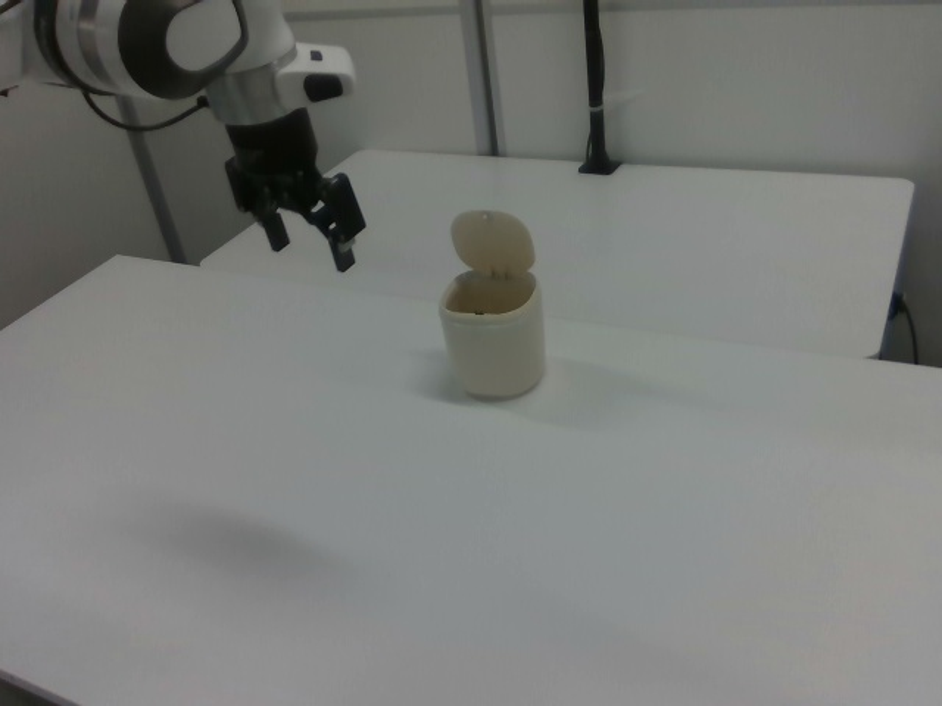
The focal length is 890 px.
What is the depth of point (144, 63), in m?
0.647
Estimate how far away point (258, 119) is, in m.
0.767
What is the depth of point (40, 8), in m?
0.673
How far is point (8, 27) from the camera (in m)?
0.670
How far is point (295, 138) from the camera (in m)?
0.798
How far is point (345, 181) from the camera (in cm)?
82.0
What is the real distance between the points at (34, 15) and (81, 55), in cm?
5.5
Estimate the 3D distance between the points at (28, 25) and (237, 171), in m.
0.234
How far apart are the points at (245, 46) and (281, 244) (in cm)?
24.9
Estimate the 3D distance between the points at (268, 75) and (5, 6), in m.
0.198
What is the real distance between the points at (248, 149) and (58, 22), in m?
0.182
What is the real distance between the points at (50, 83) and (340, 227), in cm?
26.4
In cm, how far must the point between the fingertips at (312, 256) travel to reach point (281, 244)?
4.3
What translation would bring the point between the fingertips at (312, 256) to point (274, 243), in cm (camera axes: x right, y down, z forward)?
-4.1, -1.5, 1.1
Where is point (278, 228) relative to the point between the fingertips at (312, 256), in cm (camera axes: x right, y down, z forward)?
-3.7, -3.0, 1.0
